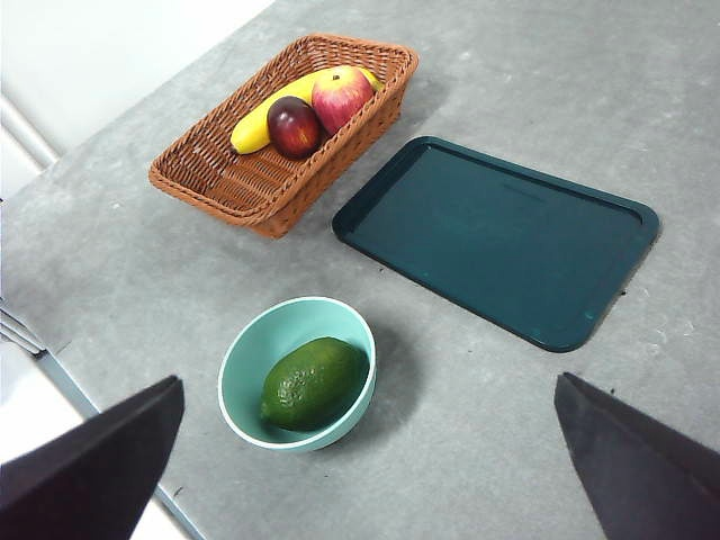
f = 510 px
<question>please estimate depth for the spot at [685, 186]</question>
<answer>0.449 meters</answer>
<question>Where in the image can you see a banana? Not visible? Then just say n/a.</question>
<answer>[260, 118]</answer>
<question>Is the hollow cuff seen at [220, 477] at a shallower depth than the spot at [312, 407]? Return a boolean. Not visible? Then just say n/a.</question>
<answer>n/a</answer>
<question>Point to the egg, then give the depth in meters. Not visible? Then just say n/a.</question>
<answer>n/a</answer>
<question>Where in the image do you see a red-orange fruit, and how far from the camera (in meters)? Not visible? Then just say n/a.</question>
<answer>[343, 95], 0.548 meters</answer>
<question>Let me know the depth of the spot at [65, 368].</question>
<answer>0.497 meters</answer>
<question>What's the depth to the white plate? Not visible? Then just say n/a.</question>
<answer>n/a</answer>
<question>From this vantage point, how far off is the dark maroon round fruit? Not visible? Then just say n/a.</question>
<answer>0.556 meters</answer>
